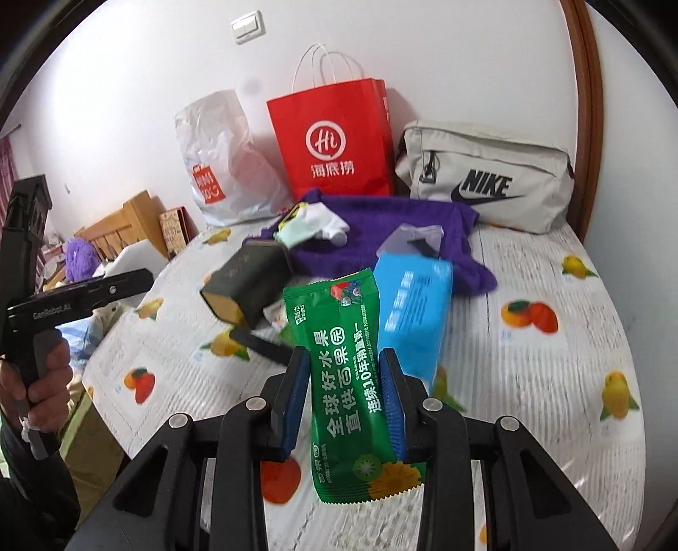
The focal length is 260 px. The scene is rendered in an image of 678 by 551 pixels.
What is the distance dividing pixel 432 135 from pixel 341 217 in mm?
244

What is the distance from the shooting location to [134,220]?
0.794 meters

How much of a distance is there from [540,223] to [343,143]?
0.414m

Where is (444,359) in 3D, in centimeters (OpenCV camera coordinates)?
(10.5, 7.5, 25.3)

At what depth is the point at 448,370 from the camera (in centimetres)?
24.3

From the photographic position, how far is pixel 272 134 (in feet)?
1.944

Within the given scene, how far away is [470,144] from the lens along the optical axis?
1.244ft

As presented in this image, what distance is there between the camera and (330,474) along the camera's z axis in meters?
0.091

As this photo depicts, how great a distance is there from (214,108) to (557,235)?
28.98 inches

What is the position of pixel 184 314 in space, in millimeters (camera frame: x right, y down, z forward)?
(-272, 44, 385)

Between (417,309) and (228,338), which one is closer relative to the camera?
(417,309)

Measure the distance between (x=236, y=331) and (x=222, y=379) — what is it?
0.076 metres

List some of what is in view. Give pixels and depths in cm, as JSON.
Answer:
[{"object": "dark tin", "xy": [250, 284], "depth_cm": 31.5}, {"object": "green snack packet", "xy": [352, 390], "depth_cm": 11.2}]

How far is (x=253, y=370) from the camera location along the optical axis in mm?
283

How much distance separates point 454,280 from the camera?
0.303 metres

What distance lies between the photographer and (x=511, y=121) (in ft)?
1.359

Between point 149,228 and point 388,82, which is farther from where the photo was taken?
point 149,228

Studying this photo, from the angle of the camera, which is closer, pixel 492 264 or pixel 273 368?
pixel 273 368
